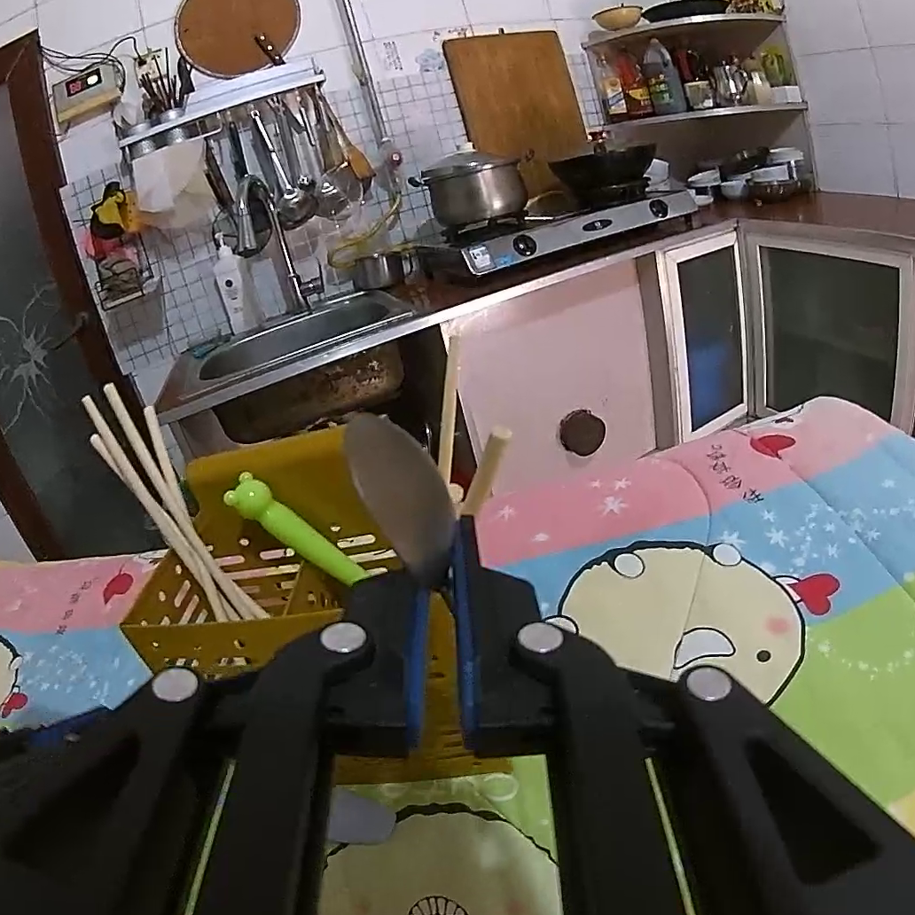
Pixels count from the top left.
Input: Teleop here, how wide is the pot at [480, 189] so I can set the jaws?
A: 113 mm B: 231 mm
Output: B: 231 mm
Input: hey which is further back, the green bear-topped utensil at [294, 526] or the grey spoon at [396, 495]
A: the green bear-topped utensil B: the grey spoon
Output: A: the green bear-topped utensil
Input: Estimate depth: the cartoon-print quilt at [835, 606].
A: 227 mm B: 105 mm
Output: A: 227 mm
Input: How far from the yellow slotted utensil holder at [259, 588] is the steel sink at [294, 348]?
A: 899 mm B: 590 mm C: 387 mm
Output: A: 899 mm
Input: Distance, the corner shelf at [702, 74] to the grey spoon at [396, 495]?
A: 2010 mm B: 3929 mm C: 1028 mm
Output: A: 2010 mm
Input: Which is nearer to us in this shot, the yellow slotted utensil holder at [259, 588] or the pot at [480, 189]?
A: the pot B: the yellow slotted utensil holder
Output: B: the yellow slotted utensil holder
